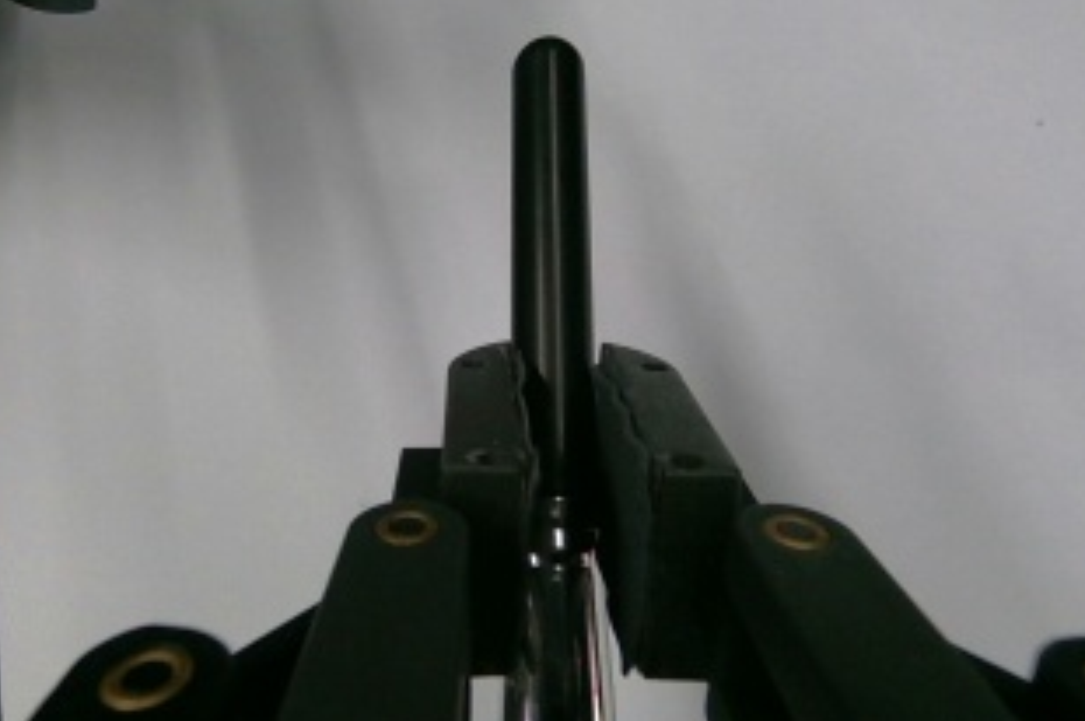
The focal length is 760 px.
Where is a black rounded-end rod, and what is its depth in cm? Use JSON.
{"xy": [547, 271], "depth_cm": 9.2}
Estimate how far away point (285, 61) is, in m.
0.251
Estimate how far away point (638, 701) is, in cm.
16.6
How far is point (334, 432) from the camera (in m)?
0.200
